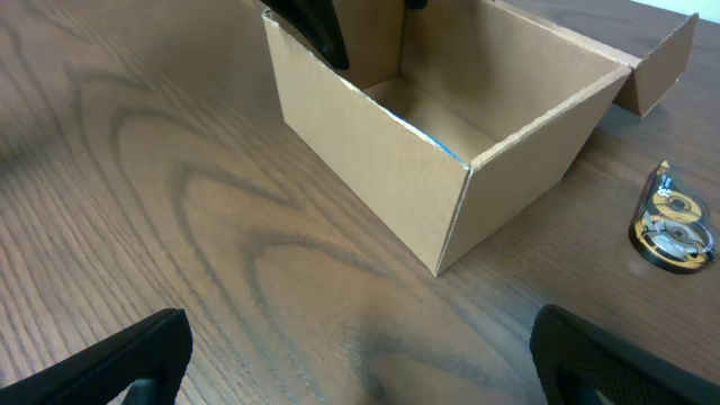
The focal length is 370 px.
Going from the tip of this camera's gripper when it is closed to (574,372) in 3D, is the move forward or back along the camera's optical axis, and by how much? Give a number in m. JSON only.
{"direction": "back", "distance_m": 0.019}

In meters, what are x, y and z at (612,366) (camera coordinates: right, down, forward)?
(0.047, 0.030, 0.066)

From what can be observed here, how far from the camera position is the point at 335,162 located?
0.275m

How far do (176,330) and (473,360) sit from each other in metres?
0.165

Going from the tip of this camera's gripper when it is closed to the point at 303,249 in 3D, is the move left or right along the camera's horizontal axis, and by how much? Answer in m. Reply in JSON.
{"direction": "left", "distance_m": 0.036}

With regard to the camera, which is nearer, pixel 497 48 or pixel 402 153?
pixel 402 153

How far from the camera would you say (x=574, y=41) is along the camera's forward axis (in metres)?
0.222

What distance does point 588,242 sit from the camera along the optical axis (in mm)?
247

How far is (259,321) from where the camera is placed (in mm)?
215

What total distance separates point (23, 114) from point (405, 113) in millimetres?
358

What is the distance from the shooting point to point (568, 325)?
0.265 ft

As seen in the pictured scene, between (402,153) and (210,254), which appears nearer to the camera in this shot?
(402,153)

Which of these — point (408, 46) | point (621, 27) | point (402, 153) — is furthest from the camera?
point (621, 27)

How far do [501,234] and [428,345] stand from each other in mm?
95

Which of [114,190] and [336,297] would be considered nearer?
[336,297]

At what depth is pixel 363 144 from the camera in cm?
22.2

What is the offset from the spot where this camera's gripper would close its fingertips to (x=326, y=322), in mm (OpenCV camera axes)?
(-17, 36, 120)

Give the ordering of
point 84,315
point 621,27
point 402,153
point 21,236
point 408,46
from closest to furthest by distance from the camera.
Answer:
point 402,153, point 84,315, point 21,236, point 408,46, point 621,27

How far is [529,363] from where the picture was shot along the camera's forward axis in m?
0.198

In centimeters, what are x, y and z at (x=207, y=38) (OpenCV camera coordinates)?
(-17.4, -19.0, 42.4)

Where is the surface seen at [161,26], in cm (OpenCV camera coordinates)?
(-23.9, -21.4, 44.3)

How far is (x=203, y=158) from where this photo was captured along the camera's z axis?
301 mm

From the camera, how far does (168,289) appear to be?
0.228 m

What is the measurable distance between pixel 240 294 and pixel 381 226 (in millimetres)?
103

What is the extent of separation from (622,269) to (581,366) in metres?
0.204

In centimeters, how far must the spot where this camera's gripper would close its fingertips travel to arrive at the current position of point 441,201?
10.6

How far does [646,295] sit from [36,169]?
0.453 m
